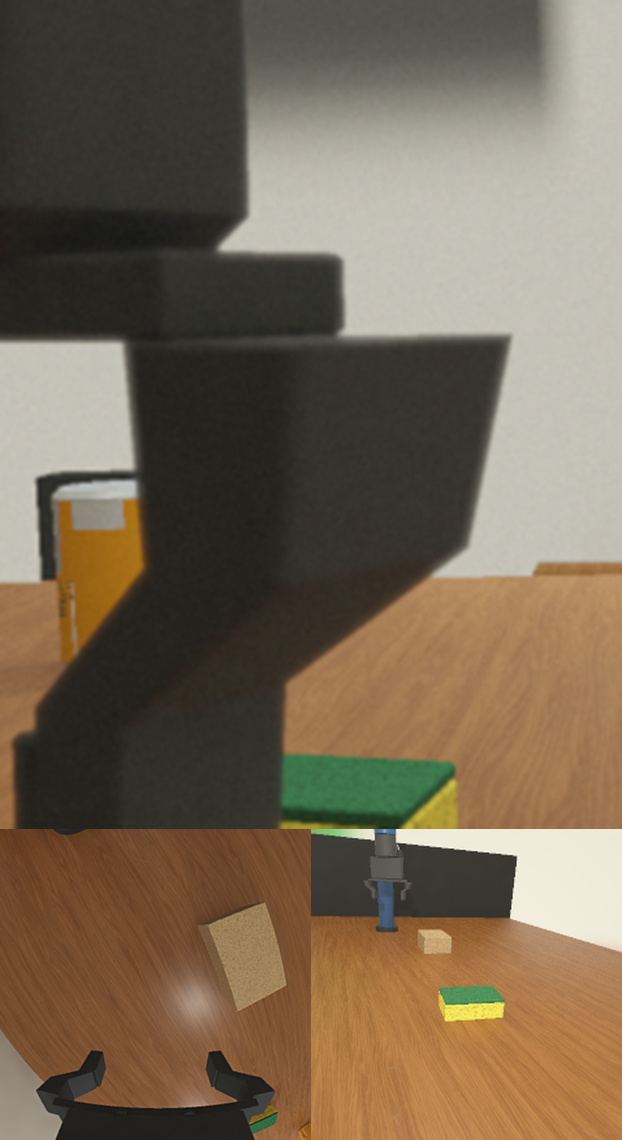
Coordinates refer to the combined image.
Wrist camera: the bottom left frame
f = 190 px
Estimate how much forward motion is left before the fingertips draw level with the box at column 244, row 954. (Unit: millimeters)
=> About 108 mm.
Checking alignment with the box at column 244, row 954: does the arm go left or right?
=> Right.
